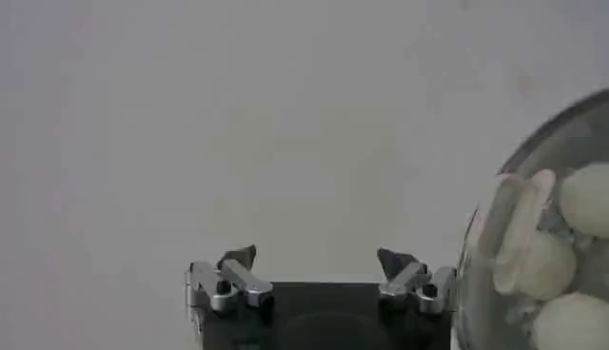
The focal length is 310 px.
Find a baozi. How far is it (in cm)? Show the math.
Pixel: (586, 201)
Endpoints: (583, 166), (583, 233)
Apparent span = 233 - 166 = 67 px
Real span ≈ 6.9 cm
Distance = focal length · real span / apparent span = 310 · 6.9 / 67 = 31.9 cm
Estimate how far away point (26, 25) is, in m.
0.611
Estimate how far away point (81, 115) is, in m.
0.633
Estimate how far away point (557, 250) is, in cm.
33.7
